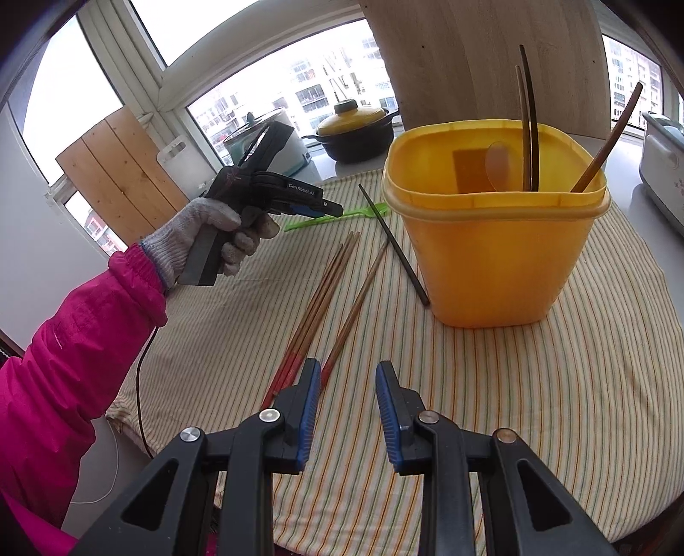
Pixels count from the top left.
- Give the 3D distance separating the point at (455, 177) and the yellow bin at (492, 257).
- 105 mm
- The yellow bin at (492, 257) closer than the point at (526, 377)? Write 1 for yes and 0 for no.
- 1
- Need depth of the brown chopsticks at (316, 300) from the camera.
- 289 mm
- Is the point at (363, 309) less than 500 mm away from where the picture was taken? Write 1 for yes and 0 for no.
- 1
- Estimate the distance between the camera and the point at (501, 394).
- 168 mm
